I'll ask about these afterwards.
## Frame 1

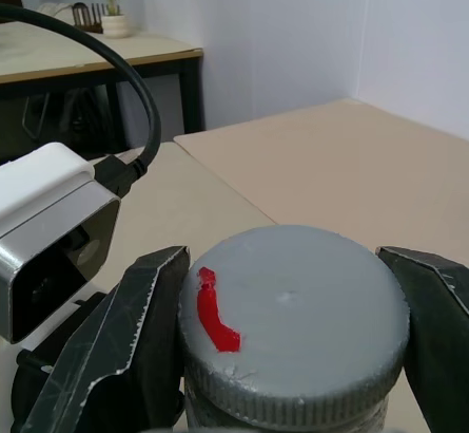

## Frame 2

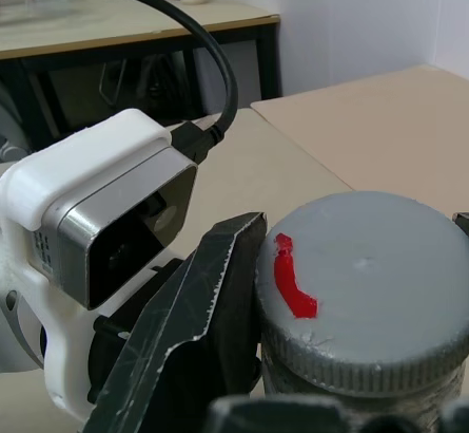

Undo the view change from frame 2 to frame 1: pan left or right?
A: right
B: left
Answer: B: left
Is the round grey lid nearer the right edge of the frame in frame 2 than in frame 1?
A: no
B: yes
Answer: B: yes
